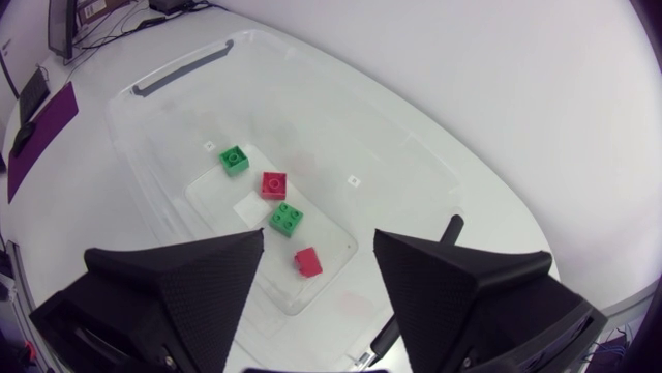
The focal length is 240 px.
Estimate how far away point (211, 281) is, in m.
0.063
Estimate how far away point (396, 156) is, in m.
0.402
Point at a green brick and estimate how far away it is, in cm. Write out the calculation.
Position in the image: (286, 218)
Edges: (278, 230), (293, 207)
Size in pixels = sqrt((293 - 278)^2 + (230 - 207)^2) = 27 px
True size ≈ 3.4 cm
Depth = focal length * true size / size in pixels = 240 * 3.4 / 27 = 30.2 cm
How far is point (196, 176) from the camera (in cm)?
31.1
